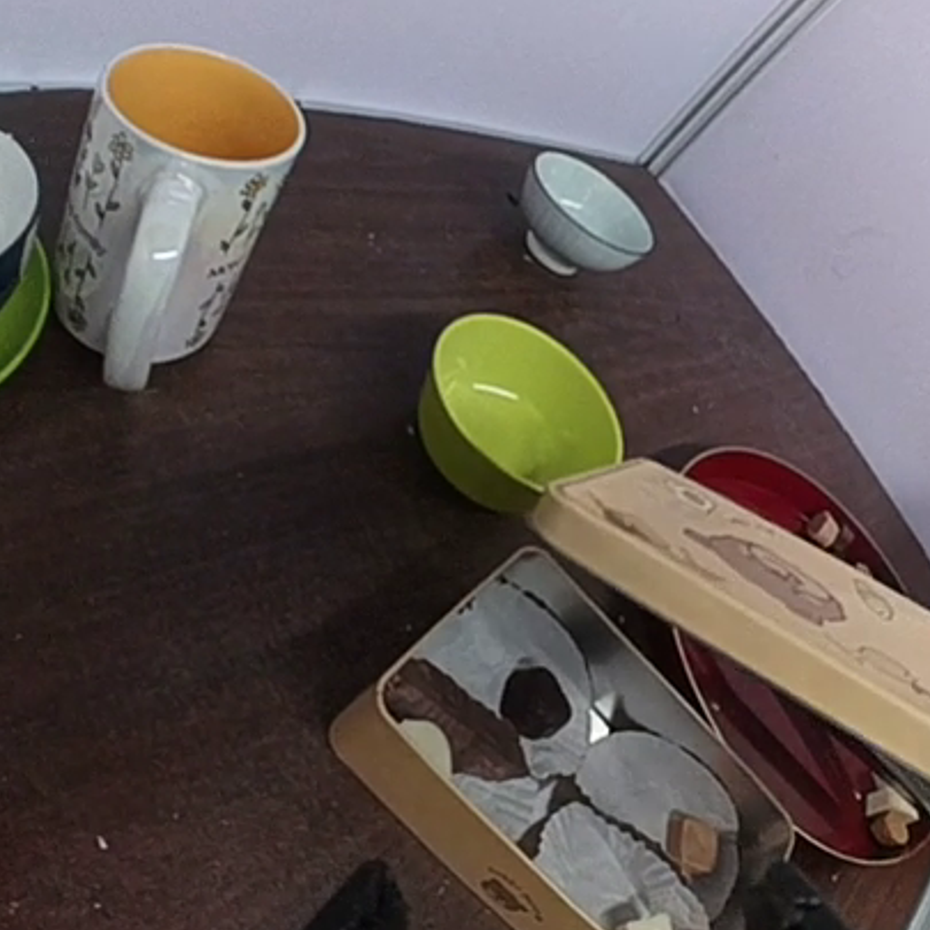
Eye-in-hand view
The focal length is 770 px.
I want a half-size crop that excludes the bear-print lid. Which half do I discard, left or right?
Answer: right
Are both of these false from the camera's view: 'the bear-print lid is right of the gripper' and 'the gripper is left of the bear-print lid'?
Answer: no
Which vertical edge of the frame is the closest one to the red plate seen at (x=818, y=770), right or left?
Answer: right
